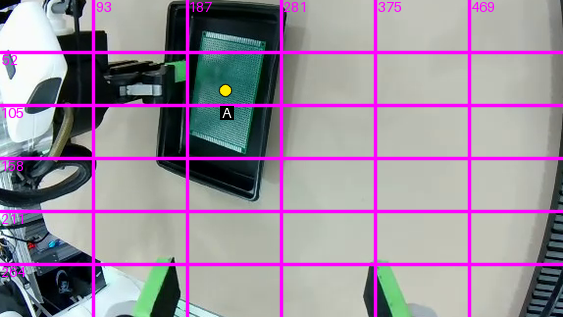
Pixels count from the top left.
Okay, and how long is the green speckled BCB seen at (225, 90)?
It's 12 centimetres long.
